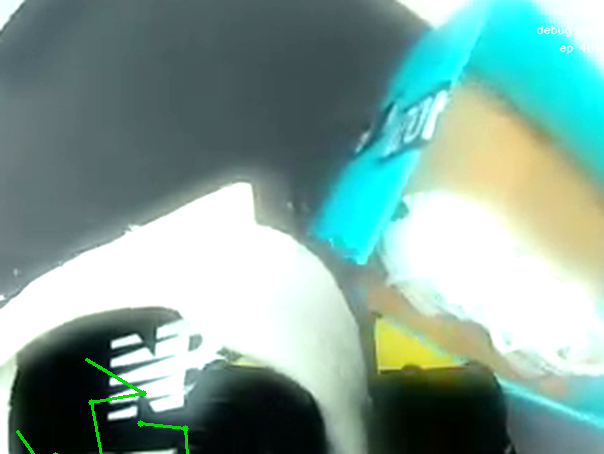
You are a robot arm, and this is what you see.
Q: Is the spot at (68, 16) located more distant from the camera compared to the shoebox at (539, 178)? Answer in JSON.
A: {"answer": false}
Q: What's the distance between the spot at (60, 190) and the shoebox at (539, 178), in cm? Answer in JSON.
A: {"answer_cm": 50.2}
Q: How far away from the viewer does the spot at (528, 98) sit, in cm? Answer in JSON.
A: {"answer_cm": 41.1}
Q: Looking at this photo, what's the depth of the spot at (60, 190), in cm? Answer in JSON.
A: {"answer_cm": 35.7}
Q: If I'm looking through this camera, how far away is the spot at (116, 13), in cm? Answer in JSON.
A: {"answer_cm": 36.9}
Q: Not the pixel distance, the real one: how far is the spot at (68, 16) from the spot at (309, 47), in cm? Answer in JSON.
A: {"answer_cm": 24.7}
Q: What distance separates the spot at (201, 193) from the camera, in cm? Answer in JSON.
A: {"answer_cm": 38.7}
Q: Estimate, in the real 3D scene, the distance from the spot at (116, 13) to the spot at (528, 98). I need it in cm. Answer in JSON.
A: {"answer_cm": 42.9}
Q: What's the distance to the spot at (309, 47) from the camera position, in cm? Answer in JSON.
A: {"answer_cm": 41.3}
